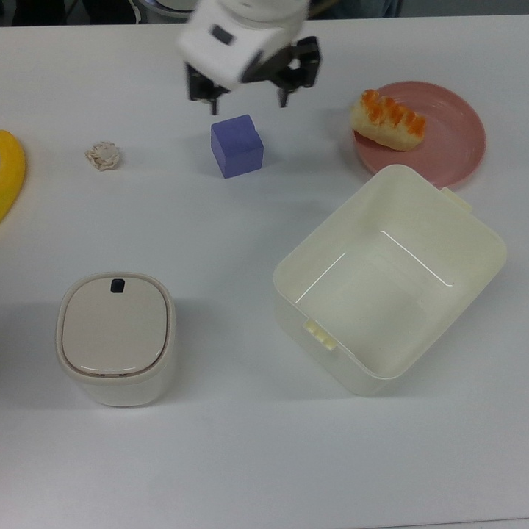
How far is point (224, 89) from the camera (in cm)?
70.5
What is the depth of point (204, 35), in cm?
56.5
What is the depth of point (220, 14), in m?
0.563
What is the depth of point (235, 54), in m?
0.562
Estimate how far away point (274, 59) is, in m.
0.626
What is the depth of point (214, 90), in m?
0.714
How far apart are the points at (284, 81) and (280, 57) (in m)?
0.077
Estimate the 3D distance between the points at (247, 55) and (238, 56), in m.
0.008
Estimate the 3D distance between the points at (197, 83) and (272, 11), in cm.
16.6
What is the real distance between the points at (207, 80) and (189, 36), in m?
0.158
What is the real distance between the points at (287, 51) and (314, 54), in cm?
5.8
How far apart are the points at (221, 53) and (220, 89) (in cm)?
14.2
